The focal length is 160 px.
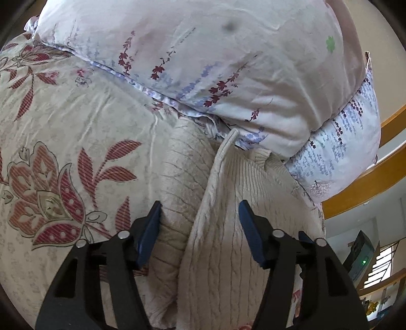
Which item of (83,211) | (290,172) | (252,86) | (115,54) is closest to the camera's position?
(83,211)

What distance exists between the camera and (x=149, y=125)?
0.501 ft

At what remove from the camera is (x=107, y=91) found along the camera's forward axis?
131 millimetres

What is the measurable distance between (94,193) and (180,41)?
0.467 feet

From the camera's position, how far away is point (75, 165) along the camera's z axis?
0.090 m

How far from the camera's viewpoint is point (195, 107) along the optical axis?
17.5 cm

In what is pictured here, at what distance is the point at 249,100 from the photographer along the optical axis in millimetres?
161

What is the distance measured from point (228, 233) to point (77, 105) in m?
0.193

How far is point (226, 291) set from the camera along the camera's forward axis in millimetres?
107

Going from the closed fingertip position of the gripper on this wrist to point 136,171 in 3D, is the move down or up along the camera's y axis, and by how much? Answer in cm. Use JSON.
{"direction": "up", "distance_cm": 3.0}

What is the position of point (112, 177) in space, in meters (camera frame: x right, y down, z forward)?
(-0.071, 0.009, 0.109)

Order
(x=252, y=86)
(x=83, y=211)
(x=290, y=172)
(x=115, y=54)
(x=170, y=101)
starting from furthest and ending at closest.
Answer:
(x=290, y=172), (x=170, y=101), (x=252, y=86), (x=115, y=54), (x=83, y=211)

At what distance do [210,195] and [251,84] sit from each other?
0.121 meters

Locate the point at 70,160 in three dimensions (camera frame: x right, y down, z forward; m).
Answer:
(-0.102, -0.004, 0.088)

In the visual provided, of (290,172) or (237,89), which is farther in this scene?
(290,172)

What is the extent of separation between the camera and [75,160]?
0.092m

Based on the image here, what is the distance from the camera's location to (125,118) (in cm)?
13.7

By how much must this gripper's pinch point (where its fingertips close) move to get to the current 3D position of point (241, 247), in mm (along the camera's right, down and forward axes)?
(41, 48, 9)

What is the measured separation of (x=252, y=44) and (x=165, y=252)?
7.32 inches

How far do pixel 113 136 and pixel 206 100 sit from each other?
0.104 metres

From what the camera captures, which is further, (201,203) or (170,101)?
(170,101)

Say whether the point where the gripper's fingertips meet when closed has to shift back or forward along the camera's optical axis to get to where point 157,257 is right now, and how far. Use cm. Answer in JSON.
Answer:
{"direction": "back", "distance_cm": 3.7}

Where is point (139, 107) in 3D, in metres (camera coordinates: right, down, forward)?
(-0.069, -0.065, 0.153)

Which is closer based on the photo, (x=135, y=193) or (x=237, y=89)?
(x=135, y=193)

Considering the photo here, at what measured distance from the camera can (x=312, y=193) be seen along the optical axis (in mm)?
432

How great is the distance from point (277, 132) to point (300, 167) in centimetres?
19.6

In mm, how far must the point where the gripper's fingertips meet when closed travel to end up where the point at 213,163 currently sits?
43
